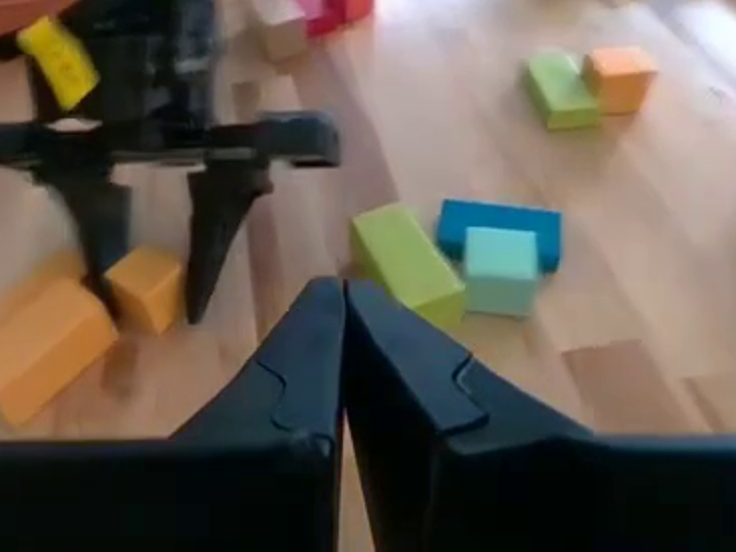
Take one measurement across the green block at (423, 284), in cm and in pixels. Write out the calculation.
True size: about 6.6 cm
Edges: (364, 213), (456, 324)
Size in pixels = sqrt((456 - 364)^2 + (324 - 213)^2) = 144 px
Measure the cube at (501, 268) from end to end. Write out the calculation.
True size: about 3.8 cm
Edges: (497, 314), (505, 230)
Size in pixels = sqrt((505 - 497)^2 + (314 - 230)^2) = 84 px
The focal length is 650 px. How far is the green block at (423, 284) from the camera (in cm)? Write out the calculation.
Depth = focal length * true size / size in pixels = 650 * 6.6 / 144 = 29.8 cm
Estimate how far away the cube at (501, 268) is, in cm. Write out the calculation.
Depth = focal length * true size / size in pixels = 650 * 3.8 / 84 = 29.4 cm
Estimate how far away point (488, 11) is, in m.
0.50
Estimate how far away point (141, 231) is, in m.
0.37
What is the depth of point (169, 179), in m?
0.40
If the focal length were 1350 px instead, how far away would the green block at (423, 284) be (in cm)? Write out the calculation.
Depth = focal length * true size / size in pixels = 1350 * 6.6 / 144 = 61.9 cm
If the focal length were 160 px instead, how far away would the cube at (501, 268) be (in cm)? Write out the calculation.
Depth = focal length * true size / size in pixels = 160 * 3.8 / 84 = 7.2 cm
